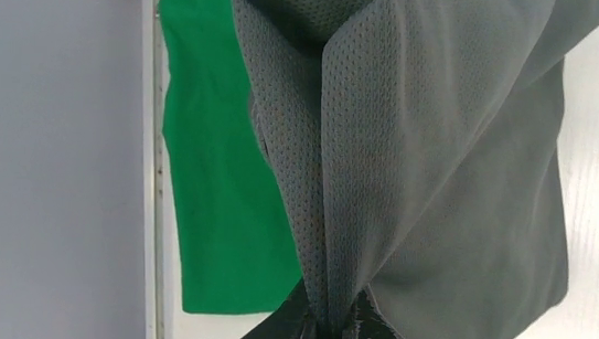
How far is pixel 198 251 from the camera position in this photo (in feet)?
1.19

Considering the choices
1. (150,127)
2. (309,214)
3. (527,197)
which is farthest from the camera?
(150,127)

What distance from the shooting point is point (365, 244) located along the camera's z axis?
3.96 inches

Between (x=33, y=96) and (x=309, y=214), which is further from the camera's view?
(x=33, y=96)

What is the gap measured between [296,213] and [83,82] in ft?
1.13

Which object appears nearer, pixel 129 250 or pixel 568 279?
pixel 568 279

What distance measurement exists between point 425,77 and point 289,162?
0.04 meters

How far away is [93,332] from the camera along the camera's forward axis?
407mm

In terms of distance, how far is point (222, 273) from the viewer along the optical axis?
35.9 cm

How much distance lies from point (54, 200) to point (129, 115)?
0.339 ft

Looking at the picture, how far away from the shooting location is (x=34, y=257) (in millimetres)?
354

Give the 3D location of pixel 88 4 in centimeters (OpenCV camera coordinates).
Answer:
(-15.8, -12.4, 39.3)

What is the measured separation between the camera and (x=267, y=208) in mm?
340

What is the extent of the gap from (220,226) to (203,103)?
3.54 inches

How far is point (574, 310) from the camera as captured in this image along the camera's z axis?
0.30 m

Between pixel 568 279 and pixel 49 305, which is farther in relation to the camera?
pixel 49 305

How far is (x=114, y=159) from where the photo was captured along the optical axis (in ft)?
1.39

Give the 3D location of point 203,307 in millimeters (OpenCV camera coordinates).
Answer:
(-73, 106, 371)

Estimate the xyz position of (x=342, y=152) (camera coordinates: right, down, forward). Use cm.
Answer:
(0.9, -0.3, 9.3)

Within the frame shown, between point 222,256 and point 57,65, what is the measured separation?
180 millimetres

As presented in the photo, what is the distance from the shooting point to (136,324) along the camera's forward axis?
455mm

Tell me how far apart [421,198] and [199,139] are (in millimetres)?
269

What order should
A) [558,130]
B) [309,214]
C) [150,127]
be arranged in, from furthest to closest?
1. [150,127]
2. [558,130]
3. [309,214]
